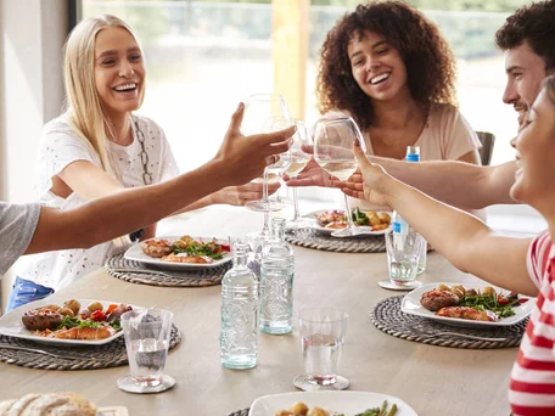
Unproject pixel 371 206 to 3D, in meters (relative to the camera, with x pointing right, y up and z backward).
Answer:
(0.34, 0.01, -3.20)

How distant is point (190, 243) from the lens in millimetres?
2559

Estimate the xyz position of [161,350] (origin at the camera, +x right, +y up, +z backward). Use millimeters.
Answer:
(-209, -257, -1600)

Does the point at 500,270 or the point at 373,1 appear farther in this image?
the point at 373,1

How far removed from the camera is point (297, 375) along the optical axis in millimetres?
1684

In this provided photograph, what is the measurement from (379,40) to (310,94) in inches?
39.6

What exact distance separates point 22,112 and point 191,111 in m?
0.85

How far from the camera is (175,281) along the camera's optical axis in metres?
2.30

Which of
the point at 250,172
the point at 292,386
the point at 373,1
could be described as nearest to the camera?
the point at 292,386

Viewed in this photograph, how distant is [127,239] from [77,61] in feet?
2.26

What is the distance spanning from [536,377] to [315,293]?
3.33 feet

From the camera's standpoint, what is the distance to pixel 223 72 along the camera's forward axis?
15.0 ft

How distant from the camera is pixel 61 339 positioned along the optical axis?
179cm

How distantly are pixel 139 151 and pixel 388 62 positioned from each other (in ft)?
3.28

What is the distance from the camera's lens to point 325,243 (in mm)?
2753

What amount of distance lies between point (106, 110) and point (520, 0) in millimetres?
1981

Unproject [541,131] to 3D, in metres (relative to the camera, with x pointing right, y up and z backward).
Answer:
(0.39, 0.11, -1.31)

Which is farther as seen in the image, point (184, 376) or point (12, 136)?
point (12, 136)

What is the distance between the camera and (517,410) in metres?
1.30

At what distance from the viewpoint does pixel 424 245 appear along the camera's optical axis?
2364mm

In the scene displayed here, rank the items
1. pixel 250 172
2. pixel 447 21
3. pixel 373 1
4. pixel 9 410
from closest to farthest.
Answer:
pixel 9 410 < pixel 250 172 < pixel 373 1 < pixel 447 21

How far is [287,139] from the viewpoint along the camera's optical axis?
1.99 meters

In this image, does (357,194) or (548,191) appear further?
(357,194)
